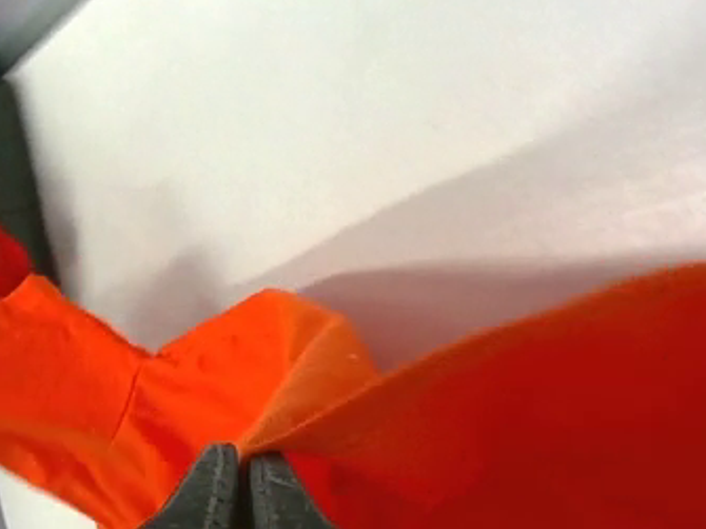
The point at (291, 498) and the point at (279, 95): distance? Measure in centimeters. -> 36.4
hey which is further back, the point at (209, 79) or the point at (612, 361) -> point at (209, 79)
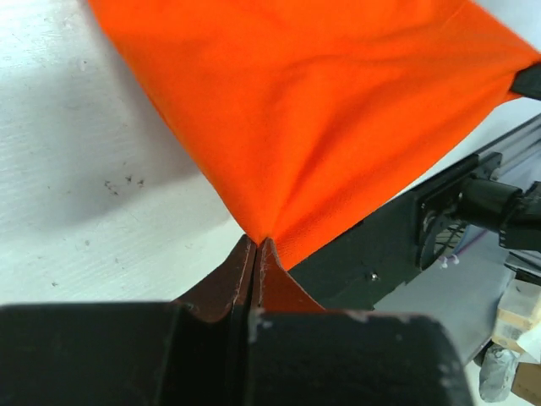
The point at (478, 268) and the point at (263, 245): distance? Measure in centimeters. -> 61.9
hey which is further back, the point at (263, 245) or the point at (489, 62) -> point at (489, 62)
